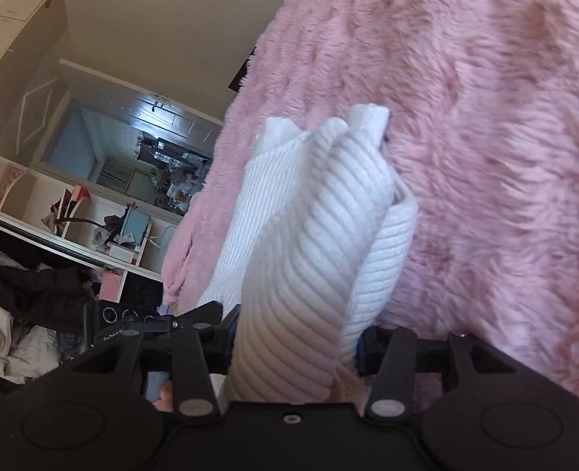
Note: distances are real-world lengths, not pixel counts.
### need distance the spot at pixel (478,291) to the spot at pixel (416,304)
Roughly 2.9 cm in a straight line.

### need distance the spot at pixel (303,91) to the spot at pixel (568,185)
Roughly 29.8 cm in a straight line.

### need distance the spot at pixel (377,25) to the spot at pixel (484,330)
Roughly 25.4 cm in a straight line.

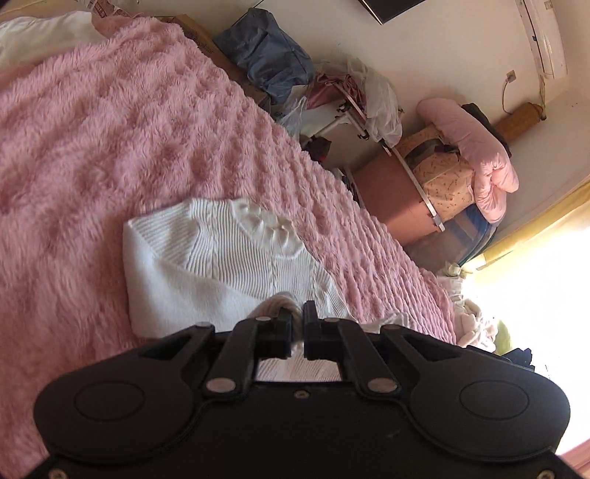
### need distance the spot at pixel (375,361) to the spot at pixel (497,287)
Roughly 196.8 cm in a straight line.

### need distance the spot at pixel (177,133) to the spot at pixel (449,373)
Roughly 45.9 cm in a straight line.

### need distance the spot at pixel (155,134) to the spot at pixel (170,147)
Roughly 3.2 cm in a straight line.

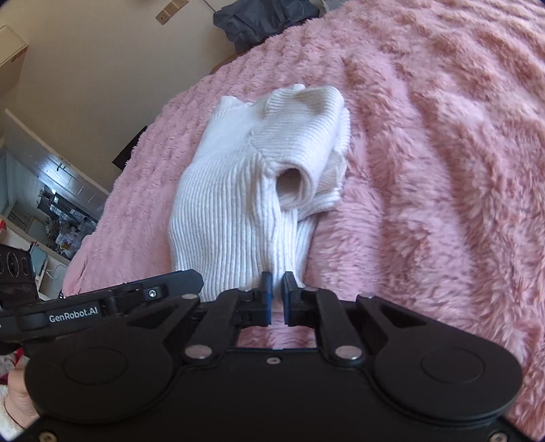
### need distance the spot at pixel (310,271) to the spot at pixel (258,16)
Roughly 139.4 cm in a straight line.

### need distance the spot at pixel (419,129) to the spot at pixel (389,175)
Roughly 5.8 cm in a straight line.

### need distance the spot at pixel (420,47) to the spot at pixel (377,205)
Roughly 24.2 cm in a straight line.

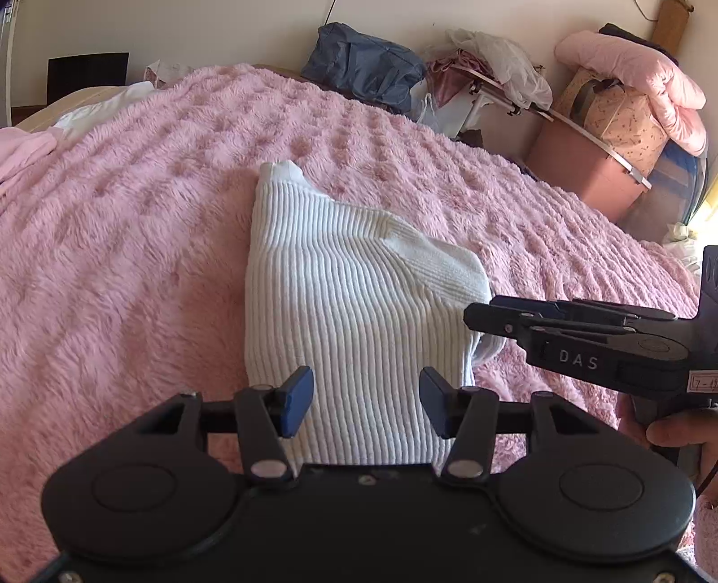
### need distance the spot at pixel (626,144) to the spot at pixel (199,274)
Roughly 160.2 cm in a straight line.

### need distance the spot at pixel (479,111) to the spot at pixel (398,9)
Roughly 67.9 cm in a straight line.

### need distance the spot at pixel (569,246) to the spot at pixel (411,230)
Roughly 43.5 cm in a straight line.

